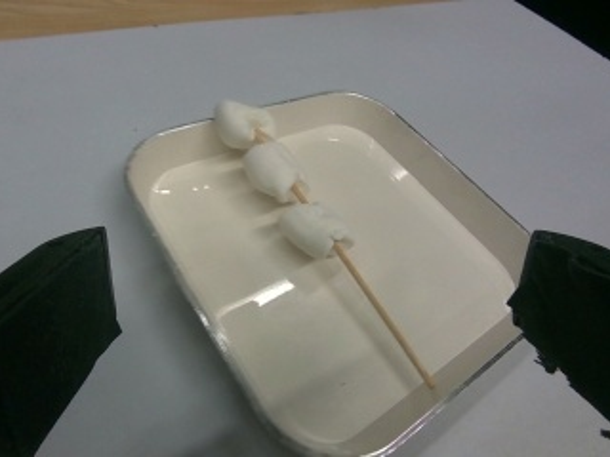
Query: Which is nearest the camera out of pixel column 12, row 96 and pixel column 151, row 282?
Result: Pixel column 151, row 282
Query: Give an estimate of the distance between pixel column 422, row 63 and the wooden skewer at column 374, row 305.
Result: 22.7 centimeters
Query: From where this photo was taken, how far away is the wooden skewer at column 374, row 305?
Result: 16.8 centimeters
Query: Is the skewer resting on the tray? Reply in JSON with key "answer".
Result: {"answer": "yes"}
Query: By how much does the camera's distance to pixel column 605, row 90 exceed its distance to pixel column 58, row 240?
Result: 29.3 centimeters
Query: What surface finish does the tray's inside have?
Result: smooth and glossy
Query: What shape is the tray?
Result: rectangular with rounded corners
